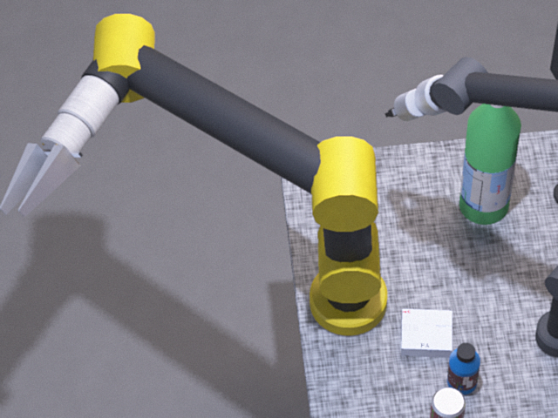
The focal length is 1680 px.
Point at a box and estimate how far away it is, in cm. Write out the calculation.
Position in the image: (426, 333)
Opposite edges: (402, 332), (451, 334)
Apparent size = sqrt((451 - 402)**2 + (334 - 332)**2) = 49 px
Actual size ~ 8.1 cm
Distance = focal length * actual size / apparent size = 1680 * 8.1 / 49 = 277.7 cm
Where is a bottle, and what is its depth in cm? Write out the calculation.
Position in the image: (464, 368)
Opposite edges: (448, 366), (479, 370)
Apparent size = sqrt((479 - 448)**2 + (370 - 366)**2) = 31 px
Actual size ~ 5.0 cm
Distance = focal length * actual size / apparent size = 1680 * 5.0 / 31 = 271.0 cm
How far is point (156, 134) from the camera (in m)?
3.951
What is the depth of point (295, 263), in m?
2.910
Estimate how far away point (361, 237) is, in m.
2.638
